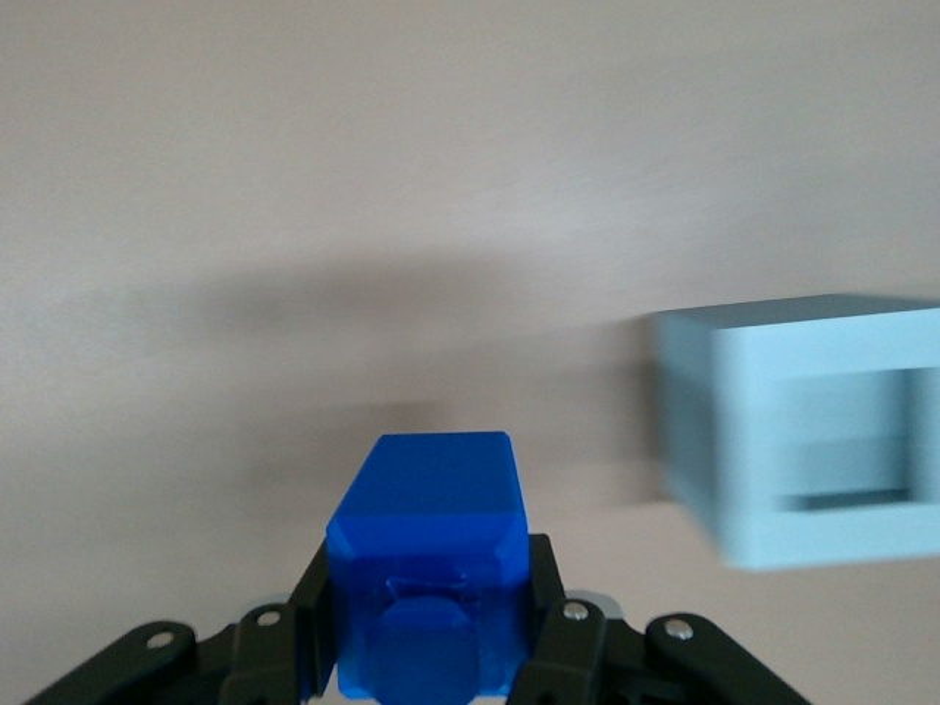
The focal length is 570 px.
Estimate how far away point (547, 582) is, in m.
0.121
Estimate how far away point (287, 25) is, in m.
0.254
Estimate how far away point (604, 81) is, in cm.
25.8
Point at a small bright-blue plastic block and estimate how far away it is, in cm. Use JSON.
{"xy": [429, 529], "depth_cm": 13.0}
